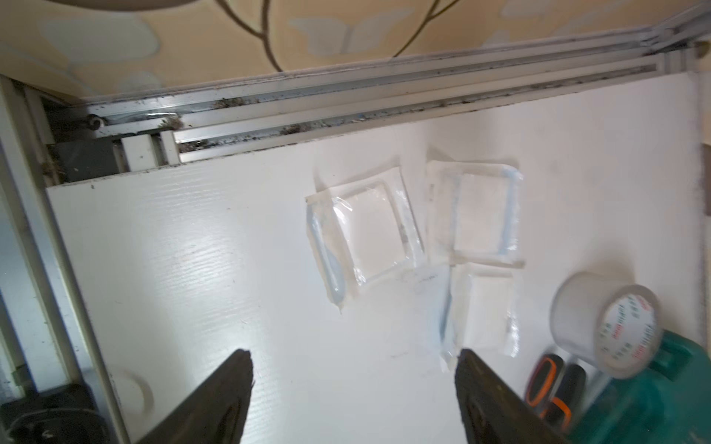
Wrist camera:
Question: Left of the end effector or right of it, where's the tape near x=626, y=336?
Answer: right

Question: Question for the scene: gripper goes 6 centimeters ahead in its facing direction — is the tape near x=626, y=336 still beyond it? Write 1 for yes and 0 for no.
Answer: 1

